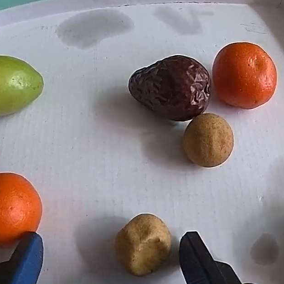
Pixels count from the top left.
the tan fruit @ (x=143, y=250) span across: 1.0 in
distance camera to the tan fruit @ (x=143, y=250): 4.3 in
